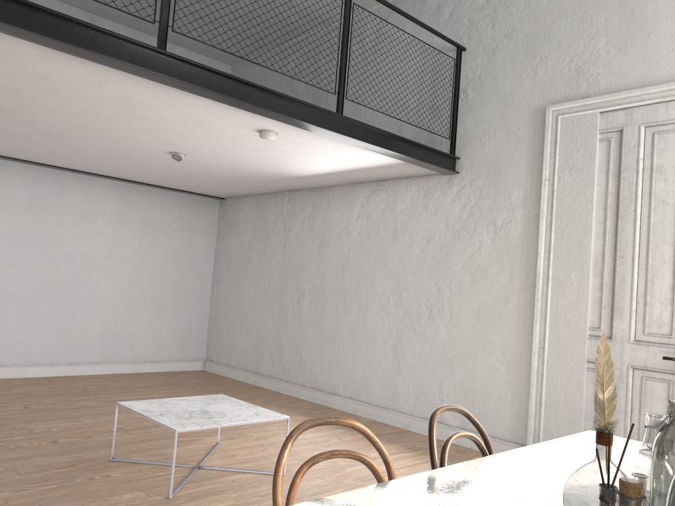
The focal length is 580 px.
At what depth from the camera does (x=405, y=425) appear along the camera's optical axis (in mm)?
5606

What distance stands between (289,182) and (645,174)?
368 cm

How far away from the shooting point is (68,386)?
6.41 metres

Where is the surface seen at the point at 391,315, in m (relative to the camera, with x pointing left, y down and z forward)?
(-0.54, 0.58, 5.90)

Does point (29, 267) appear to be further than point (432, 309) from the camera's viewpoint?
Yes

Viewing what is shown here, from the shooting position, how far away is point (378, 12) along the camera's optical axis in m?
6.45

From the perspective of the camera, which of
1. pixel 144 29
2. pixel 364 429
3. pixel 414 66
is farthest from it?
pixel 144 29

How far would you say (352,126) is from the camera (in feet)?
14.9

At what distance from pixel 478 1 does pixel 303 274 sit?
3450mm

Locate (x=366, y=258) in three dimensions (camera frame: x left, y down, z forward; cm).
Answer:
(-31, 1, 622)

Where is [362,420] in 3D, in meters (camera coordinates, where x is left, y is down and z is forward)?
(-0.25, 1.62, 5.83)

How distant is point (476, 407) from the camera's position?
5094 millimetres

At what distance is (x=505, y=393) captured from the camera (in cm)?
490

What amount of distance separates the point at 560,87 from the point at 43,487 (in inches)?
185

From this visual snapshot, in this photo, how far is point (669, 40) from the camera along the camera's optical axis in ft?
13.9

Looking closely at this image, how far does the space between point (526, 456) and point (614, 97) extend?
11.4 feet

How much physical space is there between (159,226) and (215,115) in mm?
3982

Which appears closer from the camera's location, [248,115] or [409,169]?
[248,115]

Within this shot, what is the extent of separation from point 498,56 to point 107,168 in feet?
14.5

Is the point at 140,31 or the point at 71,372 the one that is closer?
the point at 71,372

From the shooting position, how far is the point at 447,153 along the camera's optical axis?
18.3 ft

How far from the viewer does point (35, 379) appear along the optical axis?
664 centimetres

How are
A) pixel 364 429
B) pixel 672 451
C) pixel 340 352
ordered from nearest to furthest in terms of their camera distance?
pixel 672 451 < pixel 364 429 < pixel 340 352
